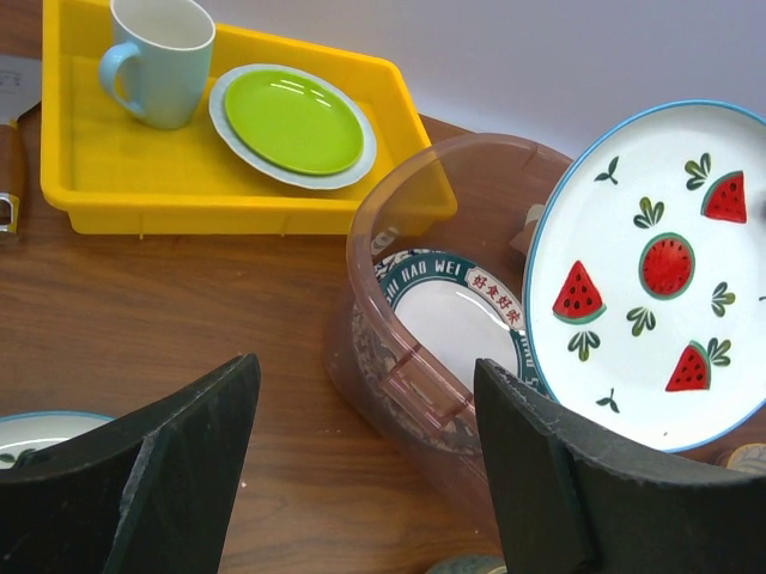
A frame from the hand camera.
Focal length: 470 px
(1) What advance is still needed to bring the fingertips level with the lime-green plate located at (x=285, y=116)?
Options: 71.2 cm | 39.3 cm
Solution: 39.3 cm
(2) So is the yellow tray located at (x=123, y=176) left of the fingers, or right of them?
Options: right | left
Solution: left
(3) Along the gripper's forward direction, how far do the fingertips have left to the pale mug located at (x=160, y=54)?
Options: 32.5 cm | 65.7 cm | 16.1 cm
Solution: 32.5 cm
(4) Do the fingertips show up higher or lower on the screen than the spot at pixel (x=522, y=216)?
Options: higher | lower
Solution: lower
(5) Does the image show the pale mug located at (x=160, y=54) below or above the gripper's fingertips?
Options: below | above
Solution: above
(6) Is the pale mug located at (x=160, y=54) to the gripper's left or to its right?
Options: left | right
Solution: left
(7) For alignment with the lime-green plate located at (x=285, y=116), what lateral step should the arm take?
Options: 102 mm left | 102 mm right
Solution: 102 mm left
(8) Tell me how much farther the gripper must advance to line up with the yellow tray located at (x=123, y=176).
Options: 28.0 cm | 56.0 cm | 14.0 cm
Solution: 28.0 cm
